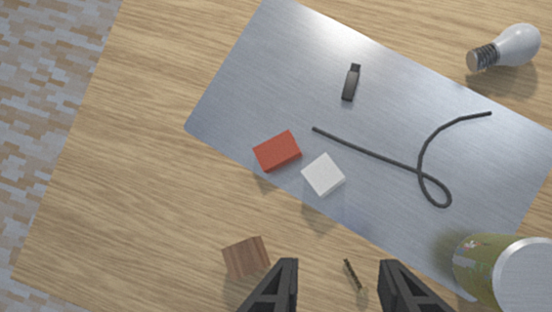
Input: Need to know the nearer one: the can at (524, 279) or the bolt at (360, 289).
Output: can
Input: For this image, determine the depth of the cube at (323, 175). Answer in inches. Just the number.
Output: 13.7
Input: How far does the camera sit from the bulb at (506, 49), in inches? Just the number.
Output: 12.9
